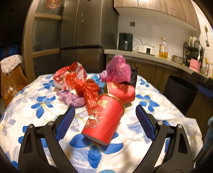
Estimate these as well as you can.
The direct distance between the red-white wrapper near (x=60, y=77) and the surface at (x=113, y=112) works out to 26.9 cm.
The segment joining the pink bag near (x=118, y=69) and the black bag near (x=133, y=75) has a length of 9.8 cm.
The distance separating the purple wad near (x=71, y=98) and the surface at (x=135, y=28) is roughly 151.5 cm.
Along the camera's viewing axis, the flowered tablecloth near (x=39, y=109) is 17.6 cm out.
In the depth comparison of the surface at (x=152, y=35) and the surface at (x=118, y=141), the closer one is the surface at (x=118, y=141).
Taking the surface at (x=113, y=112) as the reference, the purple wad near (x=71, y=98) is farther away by 7.1 cm.
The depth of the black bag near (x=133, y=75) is 28.9 cm.
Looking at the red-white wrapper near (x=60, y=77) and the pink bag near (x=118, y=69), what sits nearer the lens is the pink bag.
